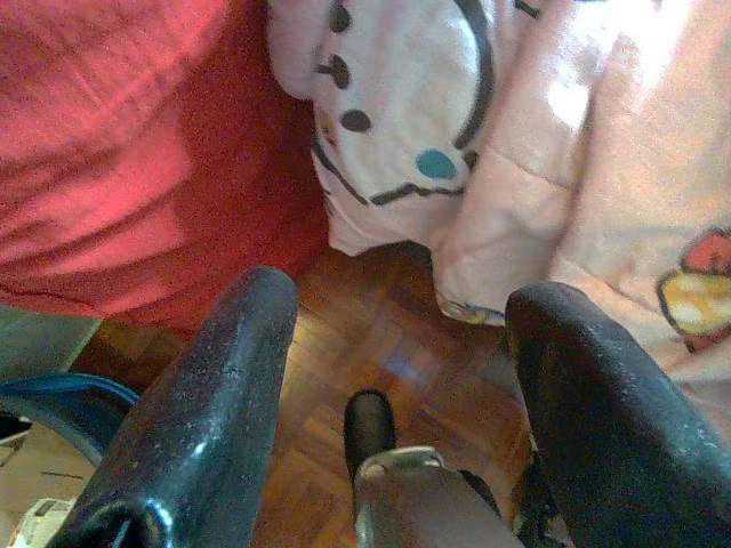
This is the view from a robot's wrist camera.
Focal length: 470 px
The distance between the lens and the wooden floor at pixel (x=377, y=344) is 25.9 in.
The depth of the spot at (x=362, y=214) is 14.9 in.
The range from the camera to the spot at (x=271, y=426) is 3.2 in.
